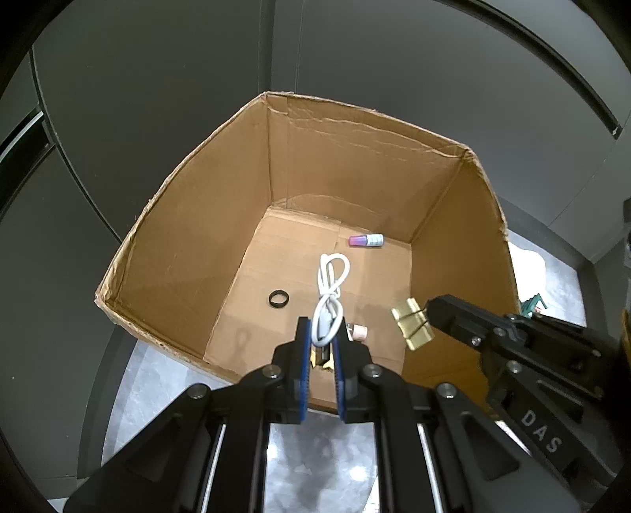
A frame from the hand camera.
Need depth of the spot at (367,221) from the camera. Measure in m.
approximately 0.359 m

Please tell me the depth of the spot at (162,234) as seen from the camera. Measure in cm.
approximately 16.3 cm

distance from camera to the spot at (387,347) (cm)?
approximately 30.3 cm

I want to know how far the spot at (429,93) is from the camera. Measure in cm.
approximately 27.2 cm

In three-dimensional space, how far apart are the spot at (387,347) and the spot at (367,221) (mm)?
approximately 188 mm

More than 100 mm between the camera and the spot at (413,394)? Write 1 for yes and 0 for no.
0

